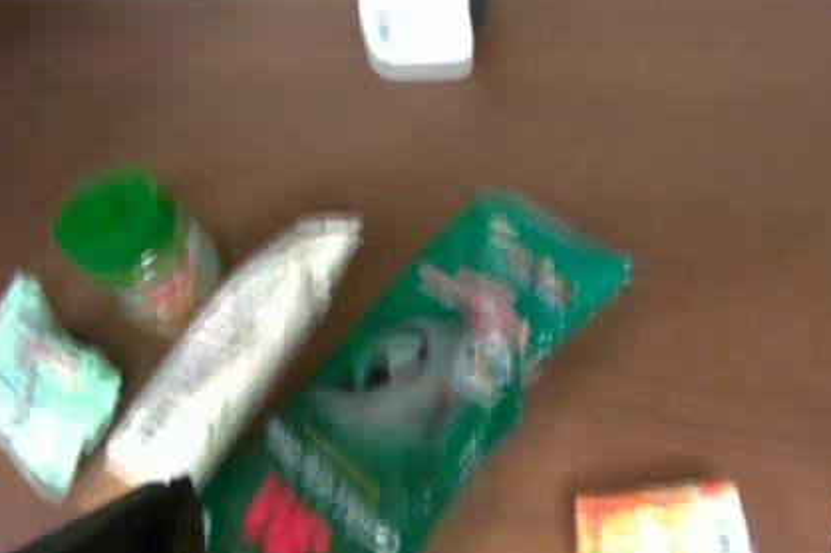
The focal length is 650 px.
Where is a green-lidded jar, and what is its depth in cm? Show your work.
Location: (124, 231)
Endpoints: (105, 283), (176, 205)
Apparent size = √((176 - 105)² + (283 - 205)²) = 105 px
Real size ≈ 6.1 cm
Depth = focal length × real size / apparent size = 650 × 6.1 / 105 = 37.8 cm
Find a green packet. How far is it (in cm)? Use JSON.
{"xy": [329, 498], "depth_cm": 32.8}
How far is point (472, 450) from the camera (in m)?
0.33
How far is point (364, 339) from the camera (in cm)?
38.3
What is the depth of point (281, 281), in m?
0.39
